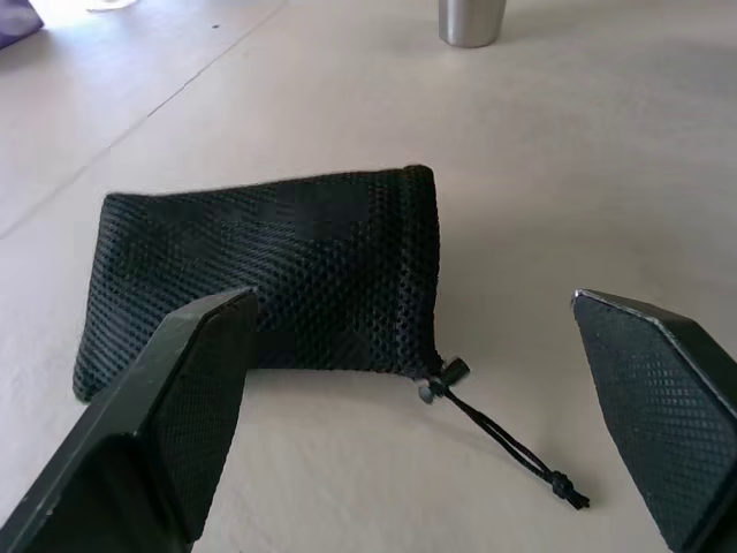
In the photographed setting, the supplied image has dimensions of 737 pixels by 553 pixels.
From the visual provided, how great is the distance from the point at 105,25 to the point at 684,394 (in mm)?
509

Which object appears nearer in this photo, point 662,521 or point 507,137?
point 662,521

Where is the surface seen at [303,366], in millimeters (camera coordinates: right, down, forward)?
(-23, 31, 161)

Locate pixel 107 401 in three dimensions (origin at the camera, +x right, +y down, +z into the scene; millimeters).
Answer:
(-35, 17, 61)

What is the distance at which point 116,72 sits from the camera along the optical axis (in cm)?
34.6

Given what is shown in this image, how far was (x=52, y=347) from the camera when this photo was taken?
188 mm

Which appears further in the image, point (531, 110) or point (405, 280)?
point (531, 110)

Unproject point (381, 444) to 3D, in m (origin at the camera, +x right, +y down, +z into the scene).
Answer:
(0.004, 0.053, 0.147)

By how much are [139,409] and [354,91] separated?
0.268 metres

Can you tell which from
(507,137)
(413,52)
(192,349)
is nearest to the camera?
(192,349)

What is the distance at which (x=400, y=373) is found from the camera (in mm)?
156

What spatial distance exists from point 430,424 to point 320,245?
0.071m

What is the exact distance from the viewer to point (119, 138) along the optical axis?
28.7cm

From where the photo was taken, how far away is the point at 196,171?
0.255 m

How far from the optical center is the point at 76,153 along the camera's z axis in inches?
11.03

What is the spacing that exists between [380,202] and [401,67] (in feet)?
0.586

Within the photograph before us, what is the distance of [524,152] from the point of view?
0.758ft

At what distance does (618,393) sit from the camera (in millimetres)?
84

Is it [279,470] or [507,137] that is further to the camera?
[507,137]

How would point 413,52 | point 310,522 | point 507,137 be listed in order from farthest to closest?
point 413,52
point 507,137
point 310,522

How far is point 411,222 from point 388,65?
0.633 feet

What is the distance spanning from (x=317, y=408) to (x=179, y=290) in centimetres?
6.6

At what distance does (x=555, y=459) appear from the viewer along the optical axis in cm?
13.5
